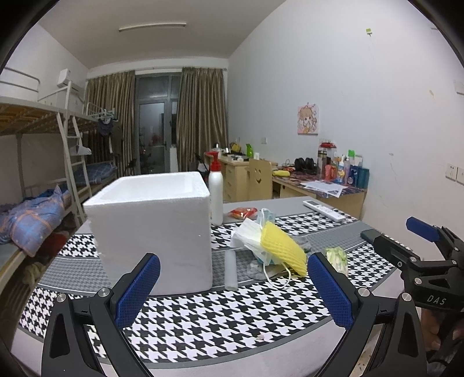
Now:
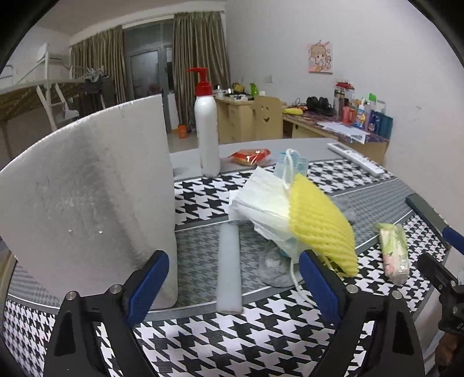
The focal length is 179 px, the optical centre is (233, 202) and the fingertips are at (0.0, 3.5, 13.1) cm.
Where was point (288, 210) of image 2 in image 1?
[261, 238]
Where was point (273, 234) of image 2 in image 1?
[253, 248]
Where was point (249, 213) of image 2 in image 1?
[242, 239]
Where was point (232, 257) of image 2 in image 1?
[232, 265]
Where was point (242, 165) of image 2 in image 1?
[237, 219]
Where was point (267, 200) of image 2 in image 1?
[251, 234]
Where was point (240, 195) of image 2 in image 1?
[237, 231]
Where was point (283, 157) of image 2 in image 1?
[260, 213]
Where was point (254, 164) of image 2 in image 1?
[245, 217]
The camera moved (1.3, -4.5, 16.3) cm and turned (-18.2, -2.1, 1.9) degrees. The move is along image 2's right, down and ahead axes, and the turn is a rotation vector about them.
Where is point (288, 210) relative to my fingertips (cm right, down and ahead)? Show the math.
In image 1: (261, 238)
Lens distortion: small
Without the rotation = (261, 238) rotated by (18.2, 2.1, -1.9) degrees = (268, 180)
Shift in y = 180 - 210 = -30 px
Pixels from centre = 180 - 202 = -22 px
Depth = (focal length · move down - pixels from centre · move ahead) / shift = (179 · (-4.5) - (-22) · 16.3) / (-30) = (-805.5 - (-358.6)) / (-30) = -446.9 / (-30) = 14.9 cm
Right of the camera = (x - centre x) · depth / focal length = (288 - 233) · 14.9 / 179 = 4.6 cm
Down from the camera = (y - centre y) · depth / focal length = (210 - 202) · 14.9 / 179 = 0.7 cm
Offset = (right, down, depth) - fingertips = (4.6, 0.7, 14.9) - (0.0, 3.5, 13.1) = (4.6, -2.8, 1.8) cm
Between the fingers? no
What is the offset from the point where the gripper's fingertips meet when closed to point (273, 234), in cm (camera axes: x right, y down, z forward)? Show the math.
In image 1: (253, 248)
Lens distortion: small
Without the rotation = (253, 248) rotated by (18.2, 2.1, -1.9) degrees = (260, 189)
Shift in y = 189 - 234 = -45 px
Pixels from centre = 189 - 202 = -13 px
Depth = (focal length · move down - pixels from centre · move ahead) / shift = (179 · (-4.5) - (-13) · 16.3) / (-45) = (-805.5 - (-211.9)) / (-45) = -593.6 / (-45) = 13.2 cm
Right of the camera = (x - centre x) · depth / focal length = (273 - 233) · 13.2 / 179 = 2.9 cm
Down from the camera = (y - centre y) · depth / focal length = (234 - 202) · 13.2 / 179 = 2.4 cm
Offset = (right, down, depth) - fingertips = (2.9, 2.4, 13.2) - (0.0, 3.5, 13.1) = (2.9, -1.1, 0.1) cm
Between the fingers? maybe
